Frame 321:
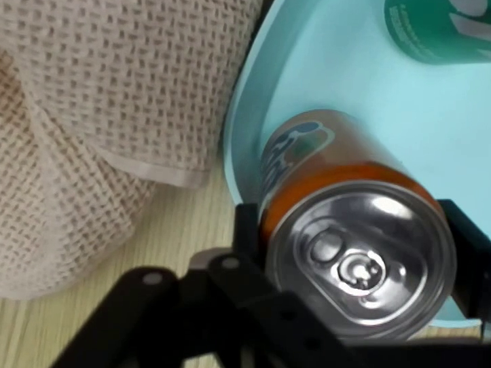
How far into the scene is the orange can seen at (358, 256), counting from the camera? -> about 14.3 centimetres
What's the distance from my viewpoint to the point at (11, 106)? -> about 21.1 centimetres
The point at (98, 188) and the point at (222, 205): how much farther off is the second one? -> about 5.6 centimetres
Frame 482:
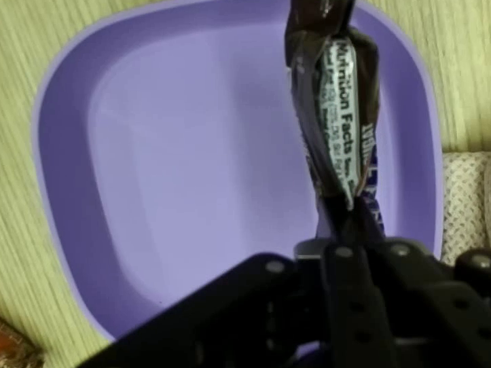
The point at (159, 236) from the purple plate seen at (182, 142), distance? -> about 5.5 centimetres
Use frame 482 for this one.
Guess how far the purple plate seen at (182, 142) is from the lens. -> about 25.3 centimetres
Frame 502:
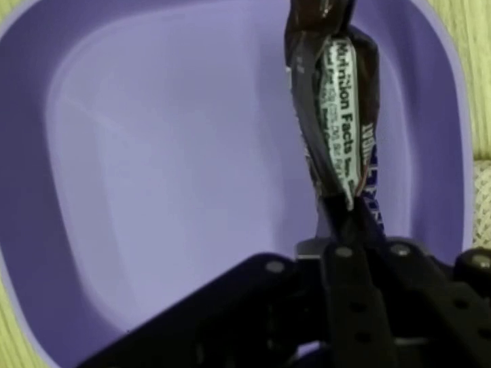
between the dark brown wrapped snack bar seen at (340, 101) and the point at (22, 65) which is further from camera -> the point at (22, 65)
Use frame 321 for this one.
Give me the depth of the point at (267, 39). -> about 20.0 centimetres
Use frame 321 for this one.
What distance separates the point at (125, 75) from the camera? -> about 16.7 centimetres
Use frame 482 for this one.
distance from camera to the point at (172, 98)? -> about 24.6 centimetres
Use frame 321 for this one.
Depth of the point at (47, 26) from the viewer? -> about 15.6 centimetres
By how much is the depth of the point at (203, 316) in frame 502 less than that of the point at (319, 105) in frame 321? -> 13.0 centimetres
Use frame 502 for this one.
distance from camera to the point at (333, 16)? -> about 15.0 centimetres
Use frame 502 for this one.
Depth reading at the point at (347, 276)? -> about 10.9 centimetres
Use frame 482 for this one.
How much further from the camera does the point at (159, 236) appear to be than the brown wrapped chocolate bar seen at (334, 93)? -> about 12.4 centimetres
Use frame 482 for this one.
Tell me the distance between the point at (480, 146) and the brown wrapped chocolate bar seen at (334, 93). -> about 13.6 centimetres
